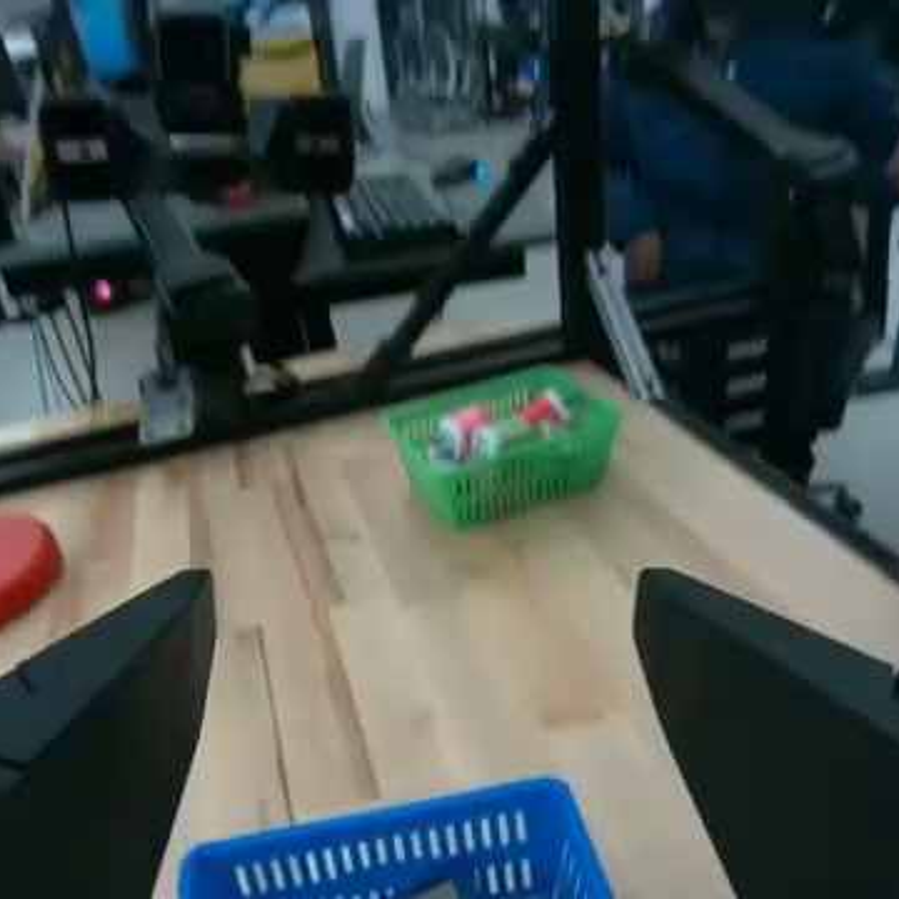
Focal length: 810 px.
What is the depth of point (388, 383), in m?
0.780
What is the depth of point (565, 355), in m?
0.803
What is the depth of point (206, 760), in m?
0.429
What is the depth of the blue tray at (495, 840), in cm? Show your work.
Physical span ≈ 13.6 cm
Opposite edges: (228, 839), (588, 839)
Span in pixels = 588 - 228 = 360 px
Distance = focal length · physical span / span in pixels = 810 · 13.6 / 360 = 30.6 cm
